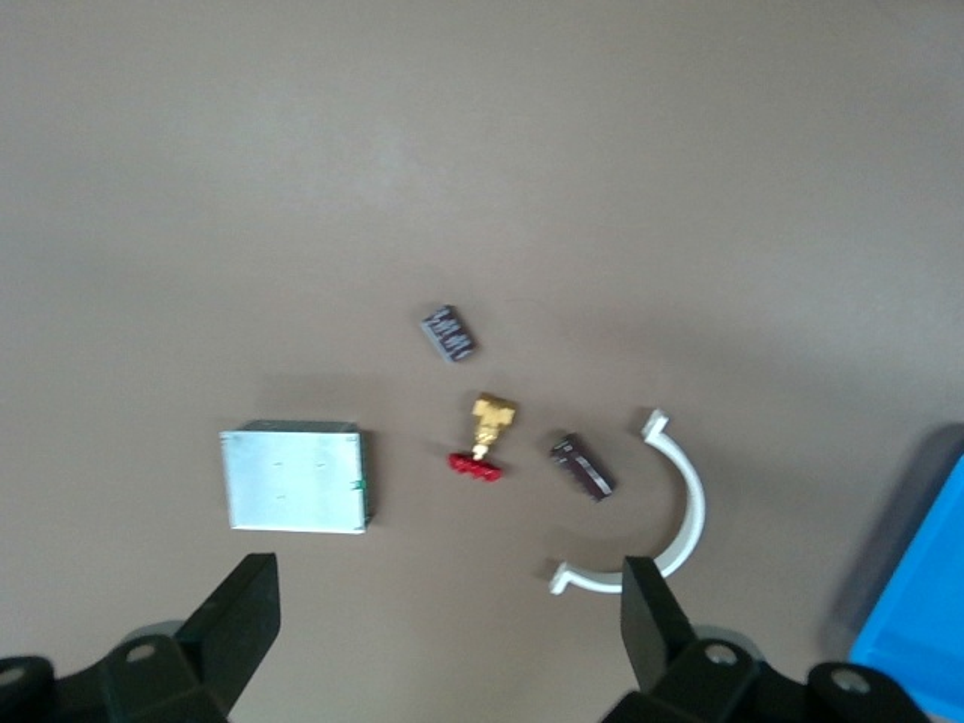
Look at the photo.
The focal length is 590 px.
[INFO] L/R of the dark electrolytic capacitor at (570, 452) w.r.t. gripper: right
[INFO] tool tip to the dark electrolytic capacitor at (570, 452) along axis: 0.363 metres
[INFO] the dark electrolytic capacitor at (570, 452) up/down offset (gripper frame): 0.046 metres down
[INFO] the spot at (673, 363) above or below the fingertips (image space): above
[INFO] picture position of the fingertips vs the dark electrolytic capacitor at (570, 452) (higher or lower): lower
